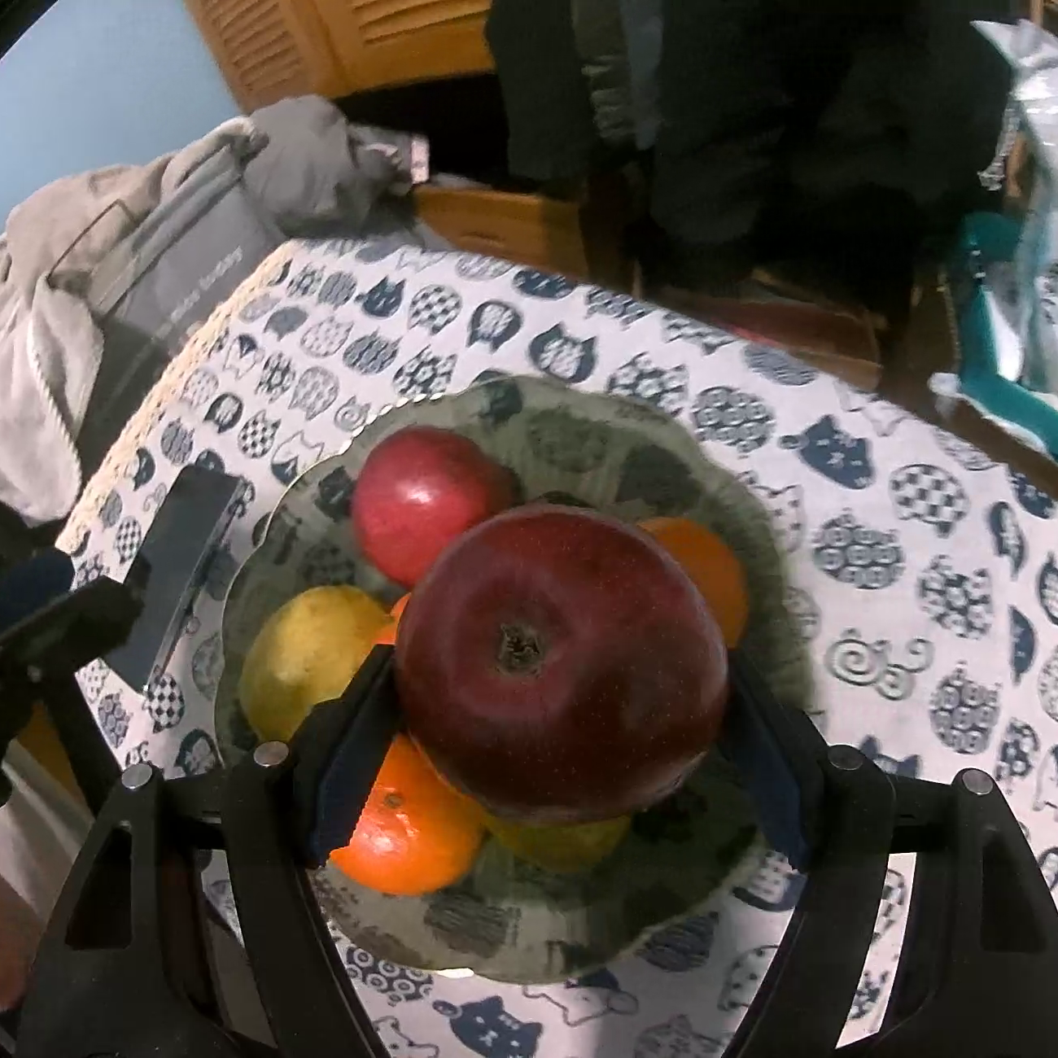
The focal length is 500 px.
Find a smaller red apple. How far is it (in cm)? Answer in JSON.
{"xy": [423, 504], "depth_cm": 18.1}
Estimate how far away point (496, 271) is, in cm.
28.8
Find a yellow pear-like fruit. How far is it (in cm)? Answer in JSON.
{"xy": [300, 659], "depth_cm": 16.4}
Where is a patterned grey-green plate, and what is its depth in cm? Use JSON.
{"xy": [579, 937], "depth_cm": 15.4}
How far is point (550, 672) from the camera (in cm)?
8.3
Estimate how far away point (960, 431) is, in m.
0.295
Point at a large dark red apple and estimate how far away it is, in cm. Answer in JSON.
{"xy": [562, 662], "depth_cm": 8.3}
